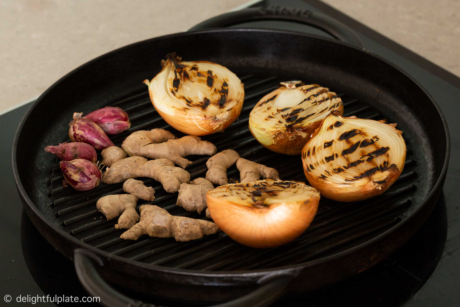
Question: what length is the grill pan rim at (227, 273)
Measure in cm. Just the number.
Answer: 28.4

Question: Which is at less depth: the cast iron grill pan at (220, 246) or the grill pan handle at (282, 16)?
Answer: cast iron grill pan

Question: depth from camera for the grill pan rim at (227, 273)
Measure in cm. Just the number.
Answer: 44.7

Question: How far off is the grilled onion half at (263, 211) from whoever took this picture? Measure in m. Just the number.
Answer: 0.462

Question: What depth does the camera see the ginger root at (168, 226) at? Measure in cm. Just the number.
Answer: 50.7

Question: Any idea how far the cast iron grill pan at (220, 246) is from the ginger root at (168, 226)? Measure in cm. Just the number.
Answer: 4.0

